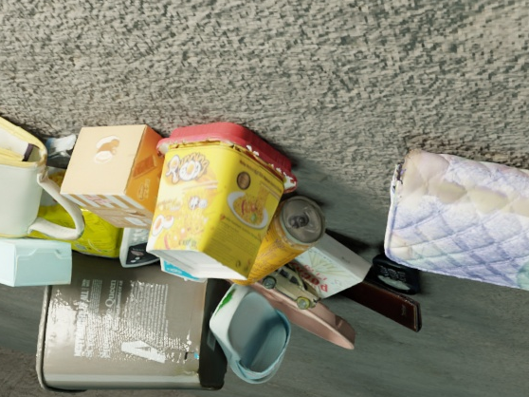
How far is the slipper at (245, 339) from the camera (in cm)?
119.2
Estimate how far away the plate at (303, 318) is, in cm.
121.0
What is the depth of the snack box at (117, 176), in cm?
89.8
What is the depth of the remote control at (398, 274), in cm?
103.2
